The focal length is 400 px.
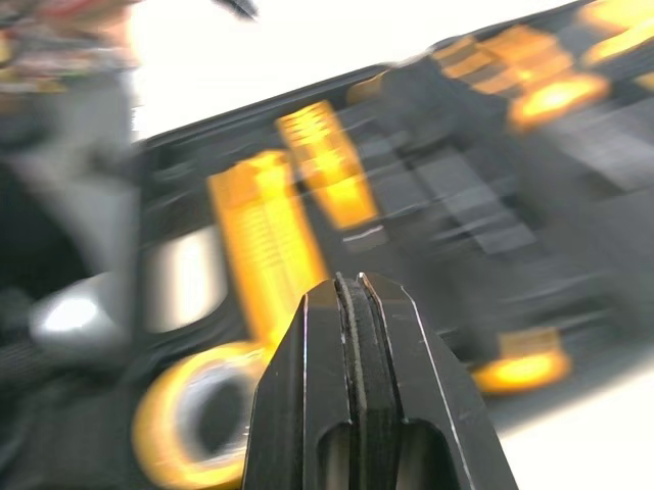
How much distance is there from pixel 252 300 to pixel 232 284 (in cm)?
1.6

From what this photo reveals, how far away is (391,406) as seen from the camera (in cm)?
5.8

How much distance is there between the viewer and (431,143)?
21.6 centimetres

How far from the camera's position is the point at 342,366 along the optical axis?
0.064m

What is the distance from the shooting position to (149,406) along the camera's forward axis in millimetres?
144

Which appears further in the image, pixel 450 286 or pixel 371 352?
pixel 450 286

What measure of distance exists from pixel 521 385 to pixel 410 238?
75 millimetres

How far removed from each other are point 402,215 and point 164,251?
4.64 inches

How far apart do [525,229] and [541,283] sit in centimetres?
2.8

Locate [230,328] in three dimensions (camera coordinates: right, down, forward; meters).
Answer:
(-0.039, 0.033, 0.163)

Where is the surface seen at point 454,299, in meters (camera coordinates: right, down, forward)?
(0.048, 0.020, 0.150)

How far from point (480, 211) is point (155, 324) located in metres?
0.151

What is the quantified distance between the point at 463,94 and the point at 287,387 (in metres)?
0.219

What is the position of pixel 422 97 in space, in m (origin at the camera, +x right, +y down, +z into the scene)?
(0.058, -0.092, 0.242)

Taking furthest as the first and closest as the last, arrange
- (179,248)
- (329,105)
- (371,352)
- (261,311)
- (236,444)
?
(329,105) → (179,248) → (261,311) → (236,444) → (371,352)

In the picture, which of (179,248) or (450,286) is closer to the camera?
(450,286)

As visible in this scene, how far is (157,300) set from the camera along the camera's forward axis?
17.8 cm

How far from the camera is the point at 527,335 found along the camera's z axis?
5.37 inches

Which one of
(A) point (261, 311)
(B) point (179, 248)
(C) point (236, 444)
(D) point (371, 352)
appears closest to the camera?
(D) point (371, 352)

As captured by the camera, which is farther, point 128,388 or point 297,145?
point 297,145

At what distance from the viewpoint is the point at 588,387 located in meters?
0.125

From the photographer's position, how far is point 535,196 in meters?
0.175

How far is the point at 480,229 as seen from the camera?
17.3 centimetres
